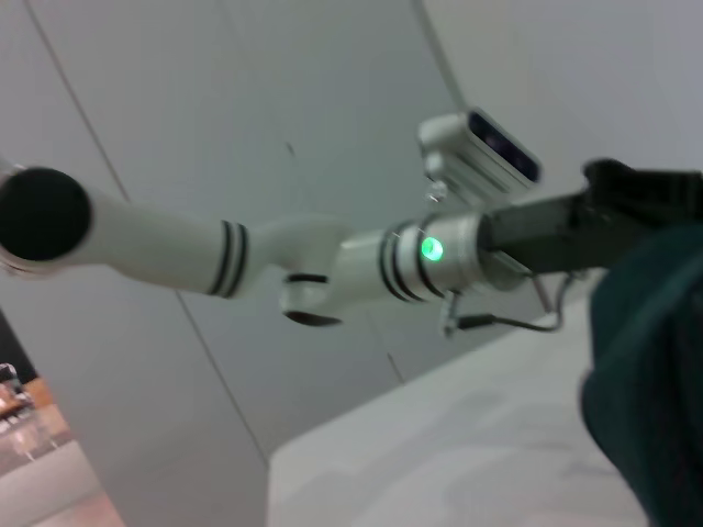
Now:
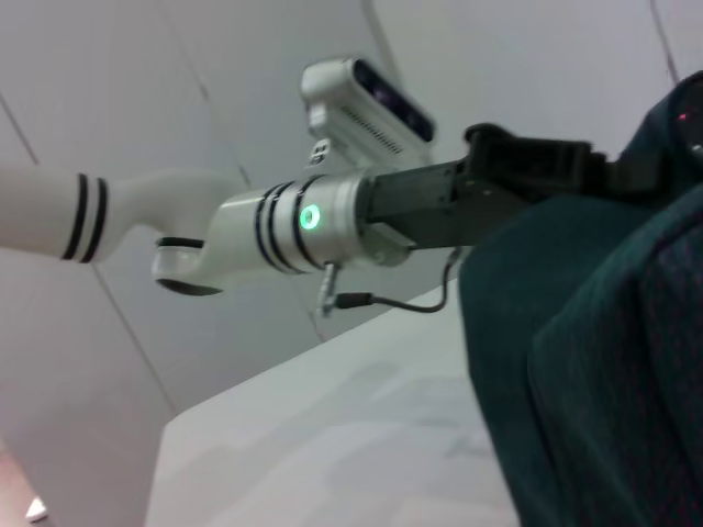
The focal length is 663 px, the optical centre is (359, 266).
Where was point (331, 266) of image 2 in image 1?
[451, 293]
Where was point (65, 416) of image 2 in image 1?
[158, 454]
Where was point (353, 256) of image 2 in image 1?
[472, 282]
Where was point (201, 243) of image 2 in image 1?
[324, 278]
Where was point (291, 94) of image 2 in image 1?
[373, 144]
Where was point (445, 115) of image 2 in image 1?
hidden
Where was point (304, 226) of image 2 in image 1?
[428, 258]
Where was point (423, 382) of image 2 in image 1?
[531, 410]
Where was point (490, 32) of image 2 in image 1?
[573, 78]
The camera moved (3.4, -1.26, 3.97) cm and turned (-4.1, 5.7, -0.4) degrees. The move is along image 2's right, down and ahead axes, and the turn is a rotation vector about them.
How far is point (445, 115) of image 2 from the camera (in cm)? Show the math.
Match in image 1: hidden, so can't triangulate
Depth by eye ≈ 128.8 cm
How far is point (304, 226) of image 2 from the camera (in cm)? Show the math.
Match in image 1: (428, 258)
Lens distortion: small
Without the rotation = (428, 258) rotated by (4.1, -5.7, 0.4) degrees = (362, 211)
Shift in x = 362 - 304 = 58 px
Pixels from centre = 362 - 359 = 3 px
Depth = (focal length * move right - pixels from centre * move ahead) / shift = (663 * 3.4 - 3 * 3.97) / 58 = (2254.2 - 11.91) / 58 = 2242.29 / 58 = 38.7 cm
